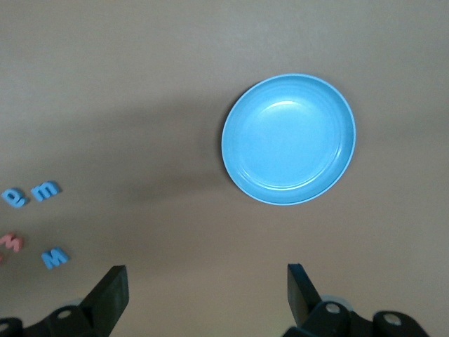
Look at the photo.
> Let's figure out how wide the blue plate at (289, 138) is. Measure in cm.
Roughly 19.8 cm
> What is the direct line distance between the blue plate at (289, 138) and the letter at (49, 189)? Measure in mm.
Roughly 390 mm
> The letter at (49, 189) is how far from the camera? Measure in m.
Roughly 0.433 m
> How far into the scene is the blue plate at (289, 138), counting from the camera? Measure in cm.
Roughly 41.8 cm
